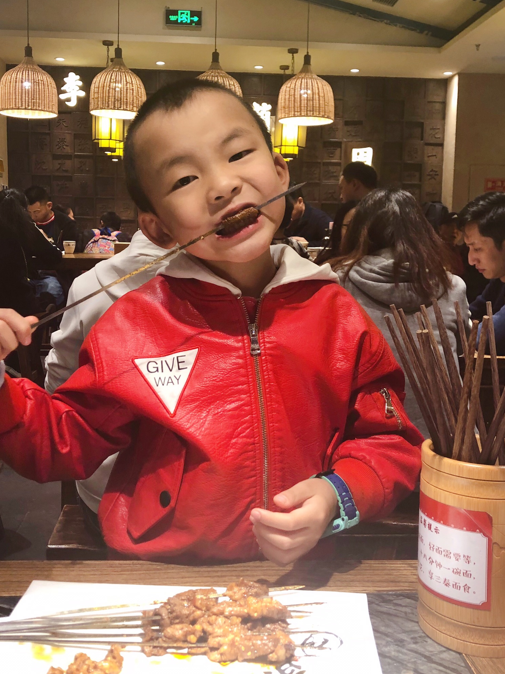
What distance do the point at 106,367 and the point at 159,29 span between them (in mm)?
7399

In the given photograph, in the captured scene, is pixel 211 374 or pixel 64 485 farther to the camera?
pixel 64 485

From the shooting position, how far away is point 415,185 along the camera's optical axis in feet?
28.9

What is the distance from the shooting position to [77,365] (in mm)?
1491

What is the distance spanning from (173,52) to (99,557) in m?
7.79

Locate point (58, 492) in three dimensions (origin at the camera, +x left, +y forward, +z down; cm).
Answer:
(96, 326, 76)

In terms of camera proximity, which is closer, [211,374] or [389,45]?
[211,374]

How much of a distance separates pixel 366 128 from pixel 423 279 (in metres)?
7.16

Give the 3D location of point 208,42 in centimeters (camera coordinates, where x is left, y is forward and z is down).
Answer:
(51, 741, -344)

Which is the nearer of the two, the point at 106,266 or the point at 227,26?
the point at 106,266

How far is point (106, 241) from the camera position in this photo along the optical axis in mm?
5587

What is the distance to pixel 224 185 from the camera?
94 centimetres

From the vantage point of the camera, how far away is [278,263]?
1198mm

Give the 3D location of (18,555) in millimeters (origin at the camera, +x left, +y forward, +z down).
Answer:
(900, 2550, 837)

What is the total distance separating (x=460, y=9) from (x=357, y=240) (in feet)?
19.1

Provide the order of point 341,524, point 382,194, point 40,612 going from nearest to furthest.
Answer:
point 40,612
point 341,524
point 382,194

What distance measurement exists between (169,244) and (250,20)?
7355mm

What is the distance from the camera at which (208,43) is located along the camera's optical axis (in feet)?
24.4

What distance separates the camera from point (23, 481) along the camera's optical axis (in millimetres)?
3401

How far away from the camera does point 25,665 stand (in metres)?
0.64

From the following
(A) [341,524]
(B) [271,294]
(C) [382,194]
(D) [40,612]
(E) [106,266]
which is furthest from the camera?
(C) [382,194]

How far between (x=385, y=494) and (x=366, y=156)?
7.38 m

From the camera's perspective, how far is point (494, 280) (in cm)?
365
